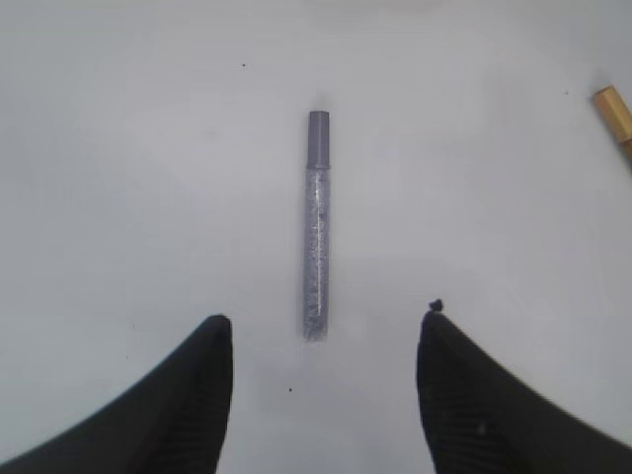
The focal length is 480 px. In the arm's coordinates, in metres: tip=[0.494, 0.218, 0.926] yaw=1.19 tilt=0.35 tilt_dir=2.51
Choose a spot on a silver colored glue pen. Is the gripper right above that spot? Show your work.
Silver colored glue pen: at (317, 177)
Where the gripper would land: (296, 274)
Error right in the picture ≈ 0.010 m
Error up in the picture ≈ 0.056 m
Picture right, in the arm's axes = (cos(yaw), sin(yaw)) = (cos(1.19), sin(1.19)) = (0.372, 0.928)
Picture up, in the arm's axes = (-sin(yaw), cos(yaw)) = (-0.928, 0.372)
Move = error right × picture right + error up × picture up = 0.010 × (0.372, 0.928) + 0.056 × (-0.928, 0.372) = (-0.048, 0.030) m
Target = tip + move = (0.494, 0.218) + (-0.048, 0.030) = (0.446, 0.248) m
Distance to move = √((-0.048)² + 0.030²) = 0.057 m
Lined up (within 0.02 m)? 0.057 ≥ 0.02, so no
